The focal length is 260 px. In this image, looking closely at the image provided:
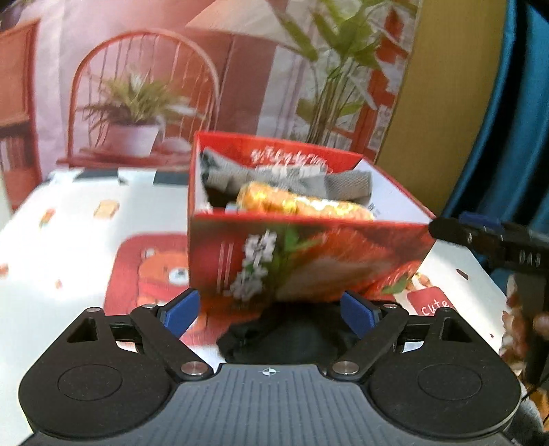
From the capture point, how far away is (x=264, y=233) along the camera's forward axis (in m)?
0.203

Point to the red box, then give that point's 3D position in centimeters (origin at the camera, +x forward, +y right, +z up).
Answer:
(308, 254), at (22.8, 3.6, -2.4)

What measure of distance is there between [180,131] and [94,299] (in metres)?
0.478

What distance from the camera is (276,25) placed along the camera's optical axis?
0.454 m

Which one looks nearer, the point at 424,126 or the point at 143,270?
the point at 143,270

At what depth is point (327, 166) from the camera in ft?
1.384

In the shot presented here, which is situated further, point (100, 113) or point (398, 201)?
point (100, 113)

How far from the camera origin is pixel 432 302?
32.0cm

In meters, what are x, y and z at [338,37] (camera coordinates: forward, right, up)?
(0.487, 0.176, 0.479)

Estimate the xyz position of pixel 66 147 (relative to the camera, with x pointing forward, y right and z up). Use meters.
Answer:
(0.497, -0.549, 0.219)

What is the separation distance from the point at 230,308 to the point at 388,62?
0.715m

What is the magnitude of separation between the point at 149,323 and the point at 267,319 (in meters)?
0.178

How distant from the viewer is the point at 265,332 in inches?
8.90

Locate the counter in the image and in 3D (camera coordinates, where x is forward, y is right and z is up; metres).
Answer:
(68, 240), at (0.276, -0.283, -0.018)

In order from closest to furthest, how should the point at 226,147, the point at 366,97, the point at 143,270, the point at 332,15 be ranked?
the point at 143,270
the point at 226,147
the point at 332,15
the point at 366,97

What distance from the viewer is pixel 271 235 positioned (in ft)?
0.676

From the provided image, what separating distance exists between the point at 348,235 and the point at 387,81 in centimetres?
60.3

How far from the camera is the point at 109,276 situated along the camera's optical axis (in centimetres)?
25.4

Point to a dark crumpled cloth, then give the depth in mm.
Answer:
[291, 340], 222 mm

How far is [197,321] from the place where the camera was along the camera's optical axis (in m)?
0.239
